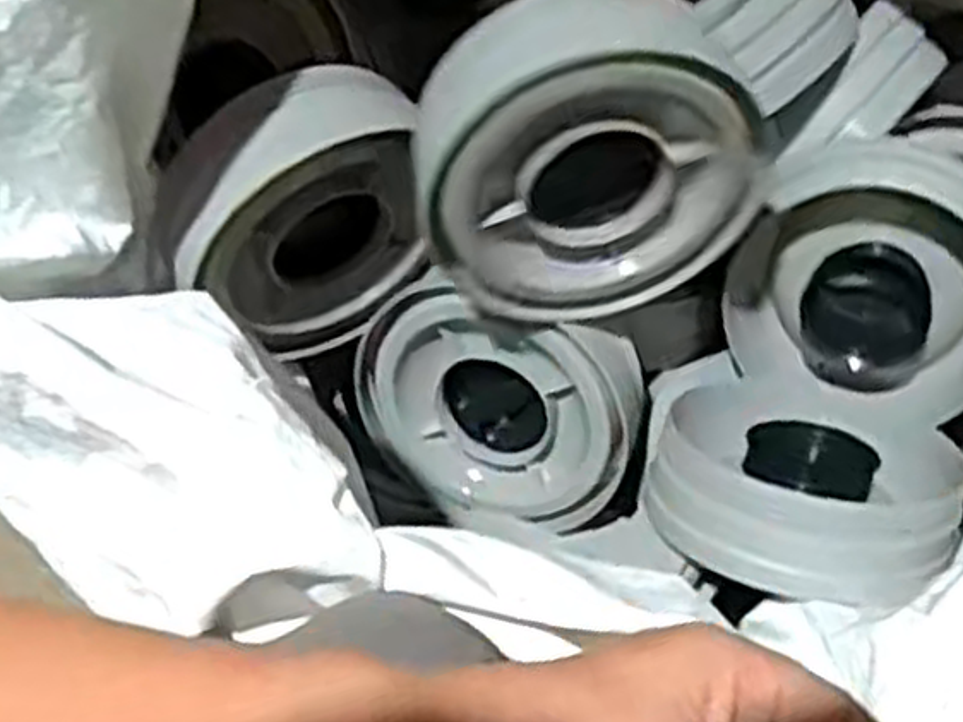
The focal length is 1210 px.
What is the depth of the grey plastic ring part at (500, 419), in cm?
70.9
